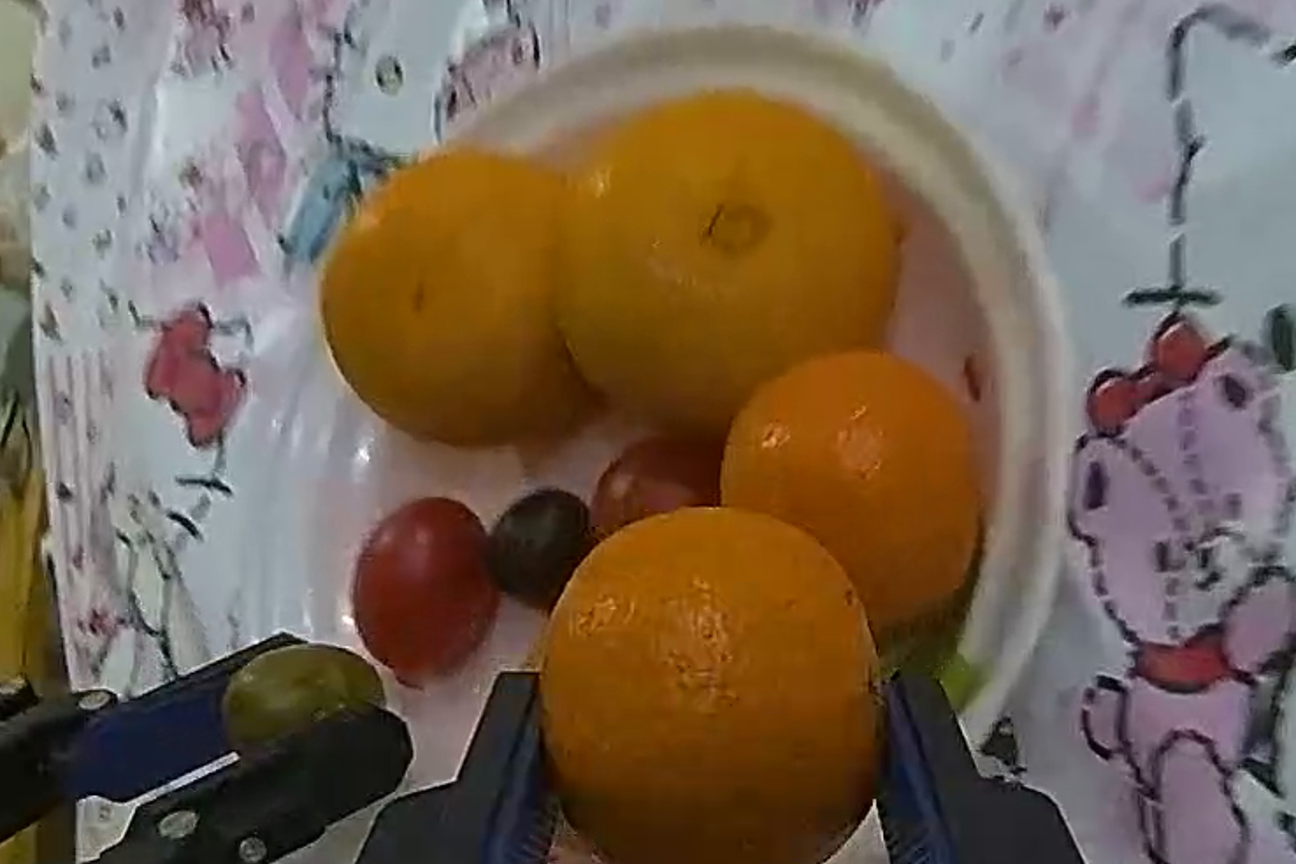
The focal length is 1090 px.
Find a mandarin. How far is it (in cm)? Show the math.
Pixel: (708, 699)
Edge pixels: (544, 717), (878, 691)
Size in the image = √((878 - 544)² + (717 - 691)²) = 335 px
True size ≈ 3.6 cm
Distance from the camera = focal length × true size / size in the image = 1090 × 3.6 / 335 = 11.7 cm
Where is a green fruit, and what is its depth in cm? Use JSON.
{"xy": [294, 694], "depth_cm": 18.6}
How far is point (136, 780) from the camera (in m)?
0.181
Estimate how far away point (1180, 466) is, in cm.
15.5
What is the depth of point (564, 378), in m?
0.213
